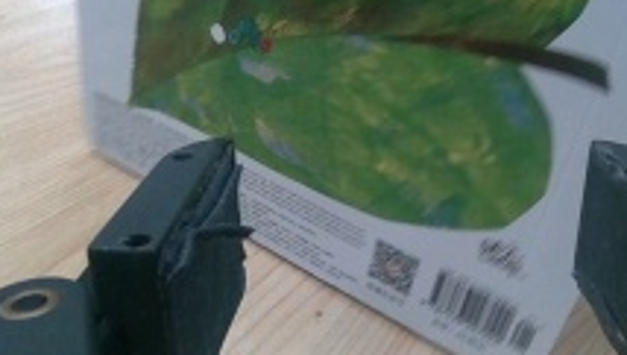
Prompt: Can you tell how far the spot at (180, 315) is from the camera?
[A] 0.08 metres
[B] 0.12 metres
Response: A

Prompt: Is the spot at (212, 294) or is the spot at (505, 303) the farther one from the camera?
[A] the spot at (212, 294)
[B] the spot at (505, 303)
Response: B

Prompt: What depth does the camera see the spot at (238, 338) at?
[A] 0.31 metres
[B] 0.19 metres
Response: B

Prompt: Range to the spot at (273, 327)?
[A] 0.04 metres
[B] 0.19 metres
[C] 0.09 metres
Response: B

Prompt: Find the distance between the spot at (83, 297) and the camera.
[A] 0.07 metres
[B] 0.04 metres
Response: A

